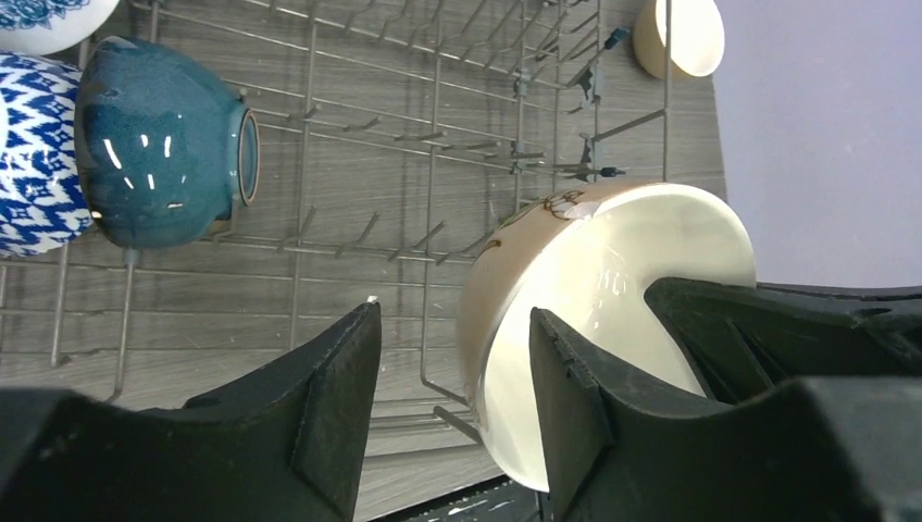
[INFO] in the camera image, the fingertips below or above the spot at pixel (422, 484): above
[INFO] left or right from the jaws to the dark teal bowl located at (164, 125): left
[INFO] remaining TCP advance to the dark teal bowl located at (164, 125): 13 cm
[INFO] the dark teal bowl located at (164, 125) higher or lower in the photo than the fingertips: higher
